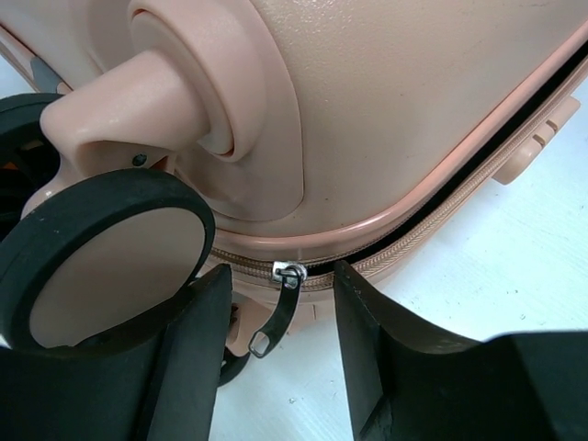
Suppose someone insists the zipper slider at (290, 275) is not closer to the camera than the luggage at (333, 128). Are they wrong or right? right
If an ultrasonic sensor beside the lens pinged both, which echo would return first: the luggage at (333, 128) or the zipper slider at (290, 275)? the luggage
